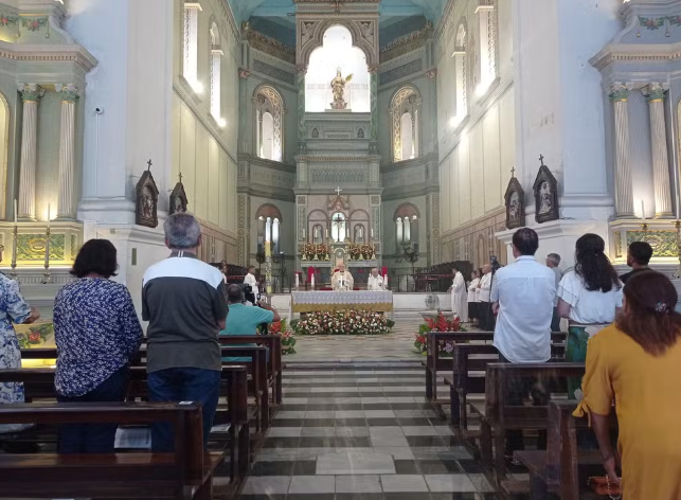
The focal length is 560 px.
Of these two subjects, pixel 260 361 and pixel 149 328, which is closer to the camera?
pixel 149 328

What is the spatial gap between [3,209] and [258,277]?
11477 millimetres

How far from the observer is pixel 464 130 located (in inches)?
788

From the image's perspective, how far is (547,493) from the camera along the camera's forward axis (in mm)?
3000

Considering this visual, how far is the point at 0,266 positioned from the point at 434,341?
7.93m

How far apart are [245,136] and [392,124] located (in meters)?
7.37

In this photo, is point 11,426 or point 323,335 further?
point 323,335

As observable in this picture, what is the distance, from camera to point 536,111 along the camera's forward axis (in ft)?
38.9

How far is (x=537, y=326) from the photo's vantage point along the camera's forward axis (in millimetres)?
4152

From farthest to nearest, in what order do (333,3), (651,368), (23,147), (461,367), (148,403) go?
(333,3), (23,147), (461,367), (148,403), (651,368)

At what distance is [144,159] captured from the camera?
12.0m

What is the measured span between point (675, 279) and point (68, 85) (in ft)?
37.4

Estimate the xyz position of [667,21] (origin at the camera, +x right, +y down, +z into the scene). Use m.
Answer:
(6.08, -4.24, 10.38)

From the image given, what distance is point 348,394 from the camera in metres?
7.02

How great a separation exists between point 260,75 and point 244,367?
939 inches

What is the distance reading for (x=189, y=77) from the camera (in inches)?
647

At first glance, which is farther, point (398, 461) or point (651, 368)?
point (398, 461)

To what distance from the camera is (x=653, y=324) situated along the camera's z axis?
78.5 inches

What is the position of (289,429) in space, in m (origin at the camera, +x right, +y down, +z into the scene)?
(-0.49, 1.75, 5.44)

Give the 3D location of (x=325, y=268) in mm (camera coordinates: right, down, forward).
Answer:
(-623, 778, 23484)

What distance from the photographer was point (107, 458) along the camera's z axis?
258cm

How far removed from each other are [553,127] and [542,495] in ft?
31.1

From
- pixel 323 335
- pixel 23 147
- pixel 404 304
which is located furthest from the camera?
pixel 404 304
